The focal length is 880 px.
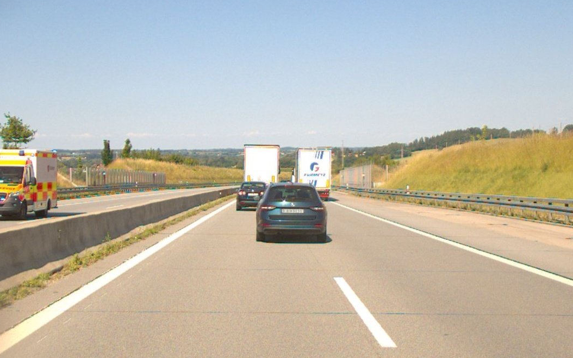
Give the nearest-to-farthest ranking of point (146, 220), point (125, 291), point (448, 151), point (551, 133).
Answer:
1. point (125, 291)
2. point (146, 220)
3. point (551, 133)
4. point (448, 151)

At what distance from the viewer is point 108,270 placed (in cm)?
1480

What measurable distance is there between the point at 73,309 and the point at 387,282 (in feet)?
16.5

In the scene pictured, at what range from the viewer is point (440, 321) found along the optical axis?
31.8 ft

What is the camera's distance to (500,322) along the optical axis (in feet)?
31.8

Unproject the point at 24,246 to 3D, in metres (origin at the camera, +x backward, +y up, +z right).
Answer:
(-13.12, -0.97, -3.92)

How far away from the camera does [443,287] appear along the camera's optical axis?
42.7 feet

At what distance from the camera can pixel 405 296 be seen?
38.8ft

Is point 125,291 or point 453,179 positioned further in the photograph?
point 453,179

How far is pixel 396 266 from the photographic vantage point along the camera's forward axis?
52.9 feet

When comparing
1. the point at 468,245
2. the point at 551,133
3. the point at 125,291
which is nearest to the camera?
the point at 125,291

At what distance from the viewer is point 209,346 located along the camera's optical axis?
26.8ft

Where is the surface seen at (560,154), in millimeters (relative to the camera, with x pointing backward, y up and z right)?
(-45042, 1204, 14060)

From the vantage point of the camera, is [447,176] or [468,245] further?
[447,176]

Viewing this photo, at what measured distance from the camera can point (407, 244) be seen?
21779 mm

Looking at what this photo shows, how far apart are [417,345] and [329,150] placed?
5930 cm

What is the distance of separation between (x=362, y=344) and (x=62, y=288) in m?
5.74

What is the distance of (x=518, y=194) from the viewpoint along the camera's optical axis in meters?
46.3

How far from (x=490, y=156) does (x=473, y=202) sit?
14980 millimetres

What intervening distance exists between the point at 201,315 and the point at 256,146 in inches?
2119

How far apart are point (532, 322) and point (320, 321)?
235 centimetres

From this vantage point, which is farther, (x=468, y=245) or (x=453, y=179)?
(x=453, y=179)

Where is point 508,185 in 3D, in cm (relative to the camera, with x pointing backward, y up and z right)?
(-4932, -34, 1246)
